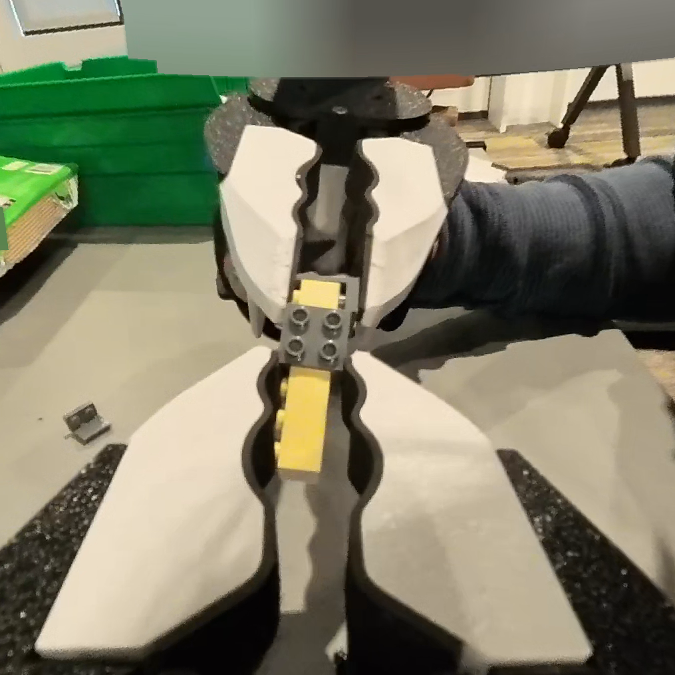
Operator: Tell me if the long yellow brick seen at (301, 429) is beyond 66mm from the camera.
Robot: Yep.
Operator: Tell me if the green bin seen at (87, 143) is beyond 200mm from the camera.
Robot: Yep.
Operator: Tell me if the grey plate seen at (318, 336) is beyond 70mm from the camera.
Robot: Yep.
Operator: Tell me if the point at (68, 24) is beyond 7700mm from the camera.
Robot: Nope.
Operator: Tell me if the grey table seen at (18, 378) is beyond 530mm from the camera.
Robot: Nope.
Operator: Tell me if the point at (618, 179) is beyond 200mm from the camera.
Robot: Yep.
